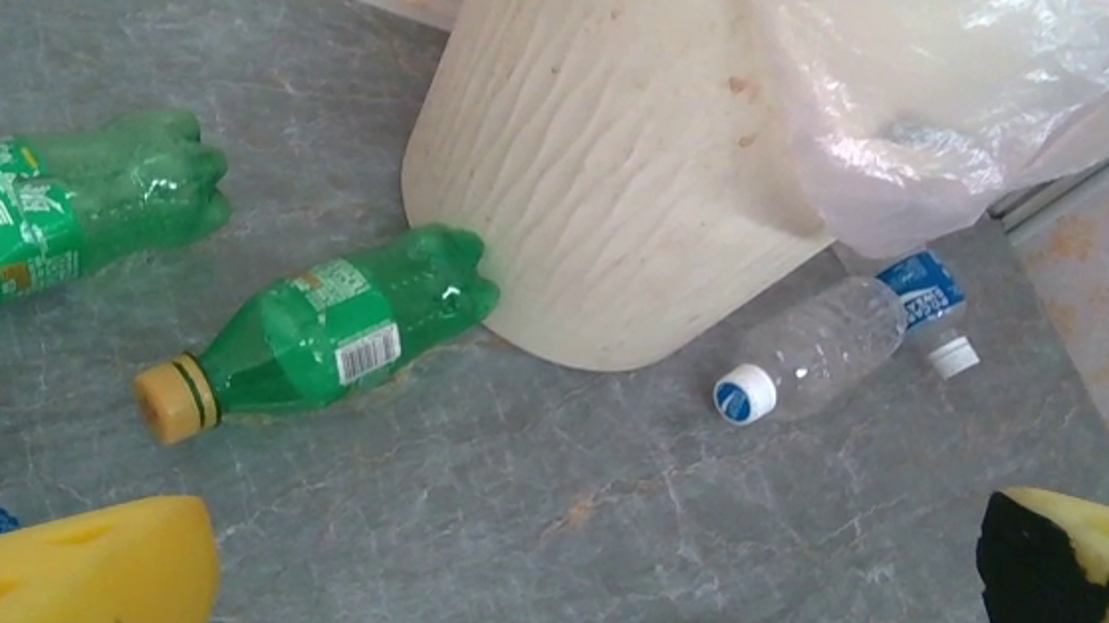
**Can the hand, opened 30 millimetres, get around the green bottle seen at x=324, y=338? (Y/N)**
N

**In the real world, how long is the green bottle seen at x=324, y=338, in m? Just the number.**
0.153

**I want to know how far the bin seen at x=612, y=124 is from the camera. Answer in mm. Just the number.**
309

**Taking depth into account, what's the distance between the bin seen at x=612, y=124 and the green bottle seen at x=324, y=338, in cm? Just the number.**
14.6

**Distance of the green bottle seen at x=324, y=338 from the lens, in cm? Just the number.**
31.8

